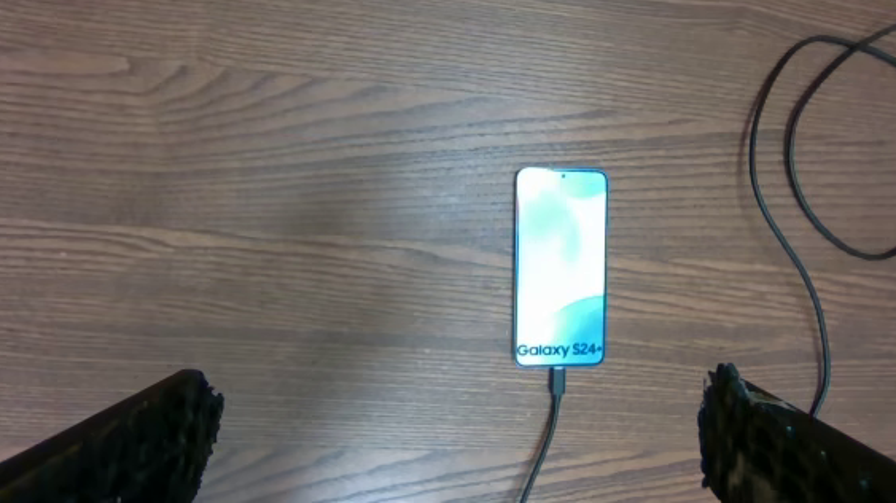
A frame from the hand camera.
| approach-axis distance from the jaw tips to the phone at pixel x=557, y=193 | 0.310 m. |
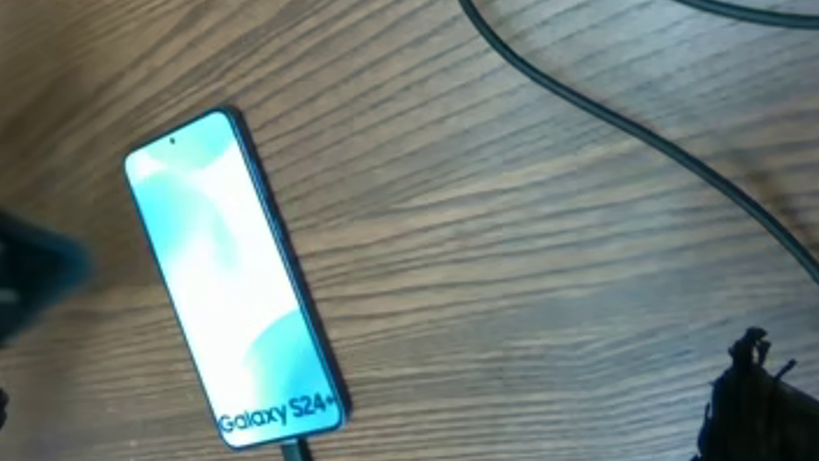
| approach-axis distance from the jaw tips to the phone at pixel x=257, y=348 | 0.213 m. |
